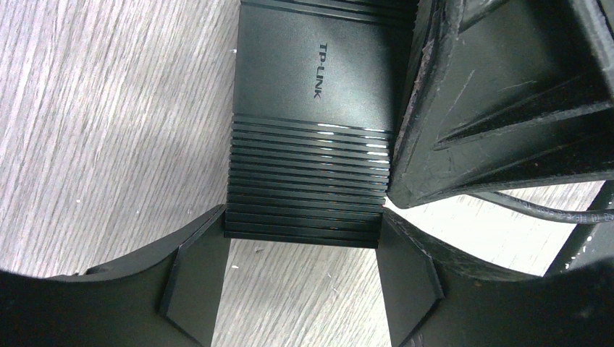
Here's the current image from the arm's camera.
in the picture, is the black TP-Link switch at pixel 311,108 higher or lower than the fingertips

The black TP-Link switch at pixel 311,108 is higher in the picture.

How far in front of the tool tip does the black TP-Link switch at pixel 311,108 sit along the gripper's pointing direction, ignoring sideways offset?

Roughly 0.5 inches ahead of the tips.

